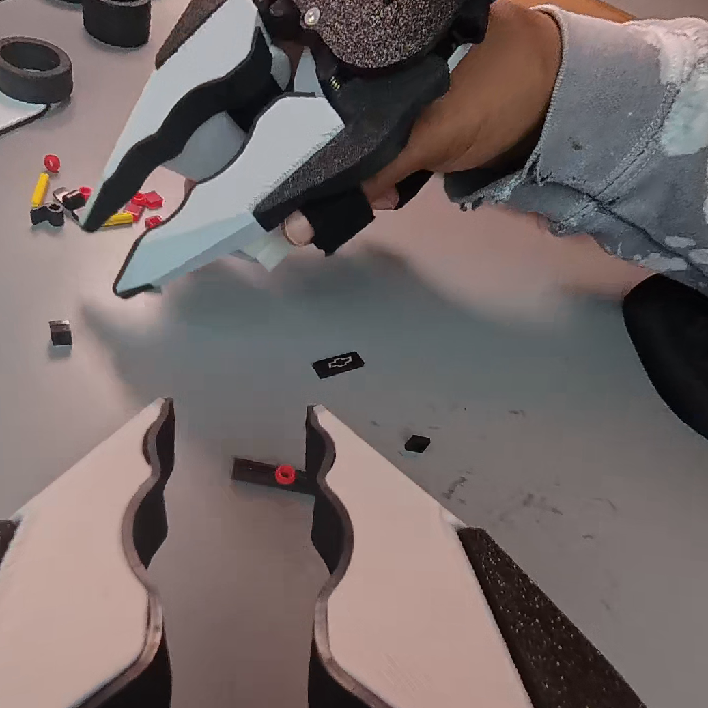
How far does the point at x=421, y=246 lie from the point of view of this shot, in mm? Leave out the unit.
349
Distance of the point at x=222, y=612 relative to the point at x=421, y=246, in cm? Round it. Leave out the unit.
24
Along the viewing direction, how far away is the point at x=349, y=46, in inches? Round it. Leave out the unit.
8
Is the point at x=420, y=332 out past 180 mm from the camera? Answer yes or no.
yes
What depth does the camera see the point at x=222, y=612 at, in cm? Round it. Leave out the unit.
17
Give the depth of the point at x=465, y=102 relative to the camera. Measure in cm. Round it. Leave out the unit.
25
